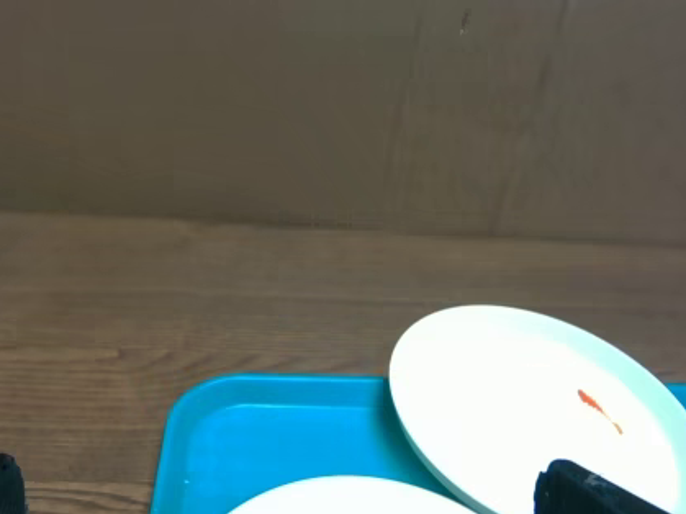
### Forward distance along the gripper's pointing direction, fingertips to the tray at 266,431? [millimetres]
188 millimetres

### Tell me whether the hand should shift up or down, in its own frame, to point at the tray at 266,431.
down

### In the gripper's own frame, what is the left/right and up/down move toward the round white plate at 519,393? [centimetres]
16.3 centimetres right, 14.6 centimetres down

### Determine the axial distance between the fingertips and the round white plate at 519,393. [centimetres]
22.4 centimetres

